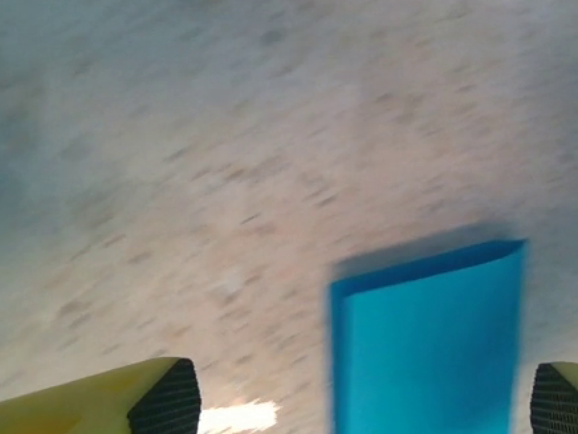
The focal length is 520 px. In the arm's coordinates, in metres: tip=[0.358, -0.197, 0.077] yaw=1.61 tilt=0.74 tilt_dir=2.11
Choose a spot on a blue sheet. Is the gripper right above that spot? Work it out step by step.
Blue sheet: at (424, 331)
Going straight down, the gripper lands at: (219, 290)
Gap right in the image ≈ 0.072 m
Gap up in the image ≈ -0.028 m
Image right, in the arm's axes = (cos(yaw), sin(yaw)) = (cos(1.61), sin(1.61)) = (-0.039, 0.999)
Image up, in the arm's axes = (-sin(yaw), cos(yaw)) = (-0.999, -0.039)
Move = gap right × image right + gap up × image up = 0.072 × (-0.039, 0.999) + (-0.028) × (-0.999, -0.039) = (0.025, 0.073) m
Goal = tip + move = (0.358, -0.197) + (0.025, 0.073) = (0.383, -0.124) m
Distance to move = √(0.025² + 0.073²) = 0.077 m
Lined up (within 0.02 m)? 0.077 ≥ 0.02, so no
